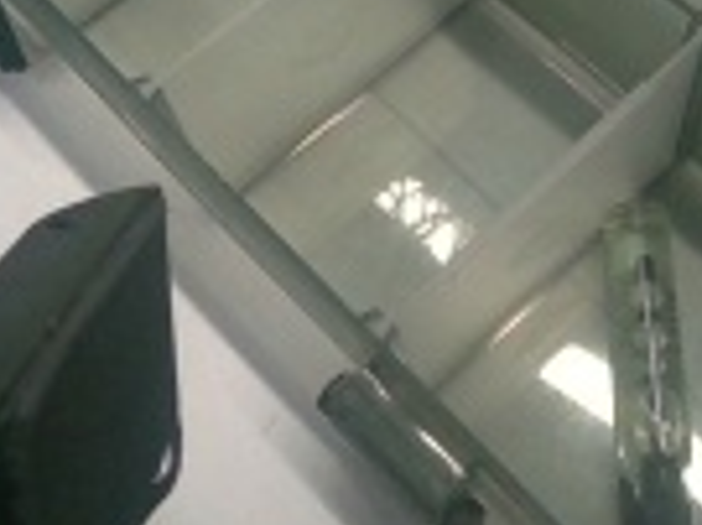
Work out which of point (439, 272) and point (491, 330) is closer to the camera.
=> point (439, 272)
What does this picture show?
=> A blurry close-up looks down into a pale, shiny tray with dividers, with a clear tube-like object on the right and a dark angular part at the left edge.
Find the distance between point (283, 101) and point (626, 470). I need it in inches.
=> ~3.1 inches
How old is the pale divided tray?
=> Can't tell from the photo.
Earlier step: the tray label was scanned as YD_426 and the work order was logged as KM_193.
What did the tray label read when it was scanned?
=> The tray label read YD_426.
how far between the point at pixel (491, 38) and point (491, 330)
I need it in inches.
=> ~2.1 inches
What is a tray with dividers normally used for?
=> It is used to keep small items sorted and separate.
